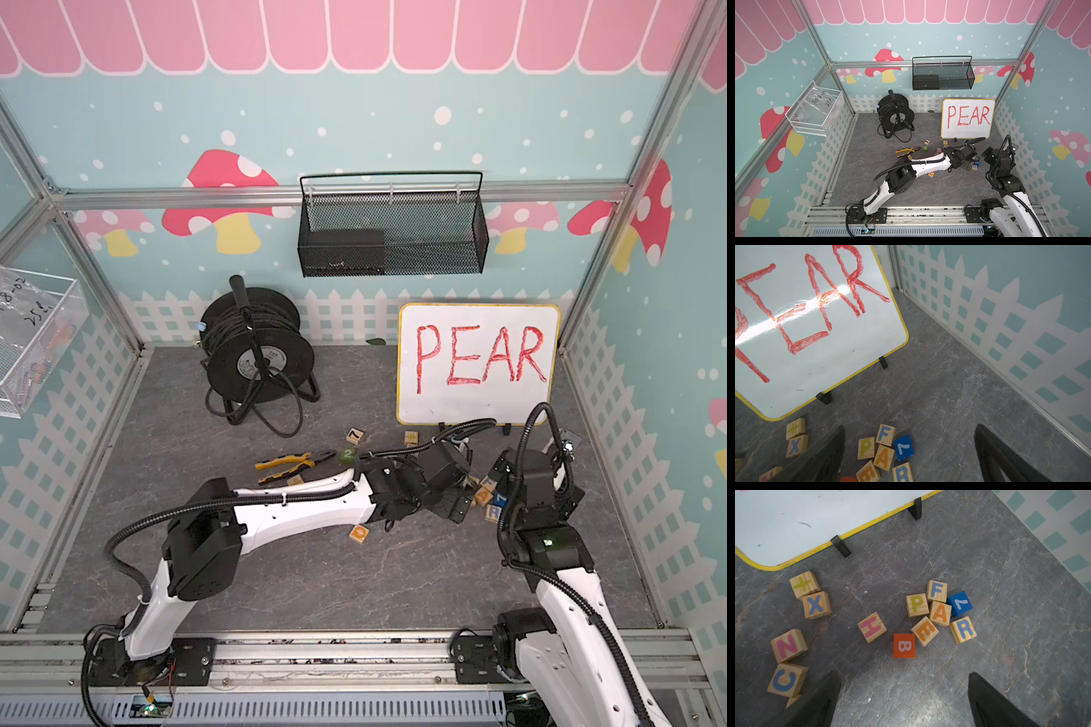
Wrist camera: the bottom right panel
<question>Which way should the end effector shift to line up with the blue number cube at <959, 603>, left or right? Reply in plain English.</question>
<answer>To bring the tool in line with the blue number cube at <959, 603>, nudge it right.</answer>
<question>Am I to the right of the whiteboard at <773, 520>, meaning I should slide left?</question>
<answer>yes</answer>
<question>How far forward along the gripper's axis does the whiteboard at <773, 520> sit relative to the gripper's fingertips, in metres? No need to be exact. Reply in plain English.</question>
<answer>The axial distance from the jaws to the whiteboard at <773, 520> is 0.11 metres.</answer>
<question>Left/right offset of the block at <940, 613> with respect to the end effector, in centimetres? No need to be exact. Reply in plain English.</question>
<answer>Centering the tool tip on the block at <940, 613> calls for a sideways translation of 6 centimetres to the right.</answer>
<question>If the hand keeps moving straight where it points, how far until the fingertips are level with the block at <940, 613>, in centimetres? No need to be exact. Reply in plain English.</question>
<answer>In the gripper's forward direction, the gap from the tips to the block at <940, 613> measures 11 centimetres.</answer>
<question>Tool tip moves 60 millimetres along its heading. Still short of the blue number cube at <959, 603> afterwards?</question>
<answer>yes</answer>
